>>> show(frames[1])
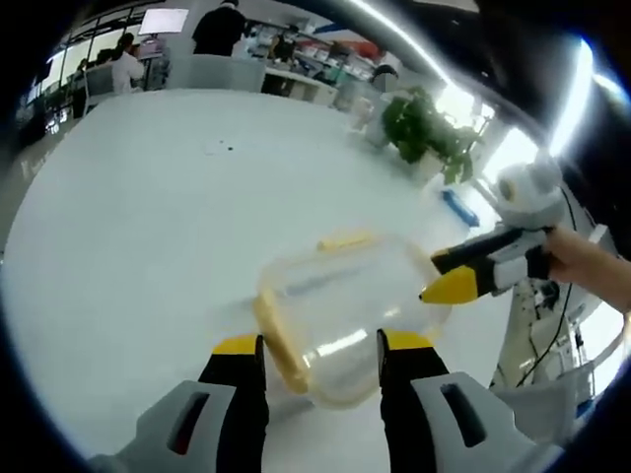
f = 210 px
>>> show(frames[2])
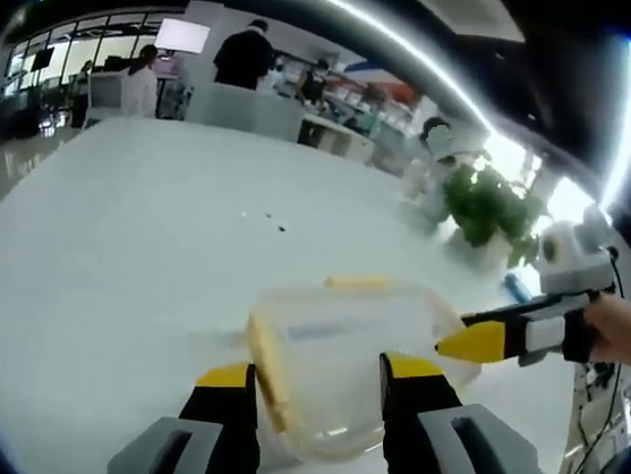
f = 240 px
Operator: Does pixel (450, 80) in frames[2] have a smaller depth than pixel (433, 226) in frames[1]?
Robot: nope
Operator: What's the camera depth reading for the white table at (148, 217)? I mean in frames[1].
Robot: roughly 182 millimetres
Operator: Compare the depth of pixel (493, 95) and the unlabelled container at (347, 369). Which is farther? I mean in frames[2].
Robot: pixel (493, 95)
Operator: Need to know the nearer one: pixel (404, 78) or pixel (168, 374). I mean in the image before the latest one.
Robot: pixel (168, 374)
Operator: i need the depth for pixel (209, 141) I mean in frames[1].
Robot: roughly 333 millimetres
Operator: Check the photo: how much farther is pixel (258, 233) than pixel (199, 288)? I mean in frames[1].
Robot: roughly 73 millimetres
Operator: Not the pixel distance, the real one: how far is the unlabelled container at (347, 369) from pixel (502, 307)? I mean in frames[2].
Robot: roughly 503 millimetres
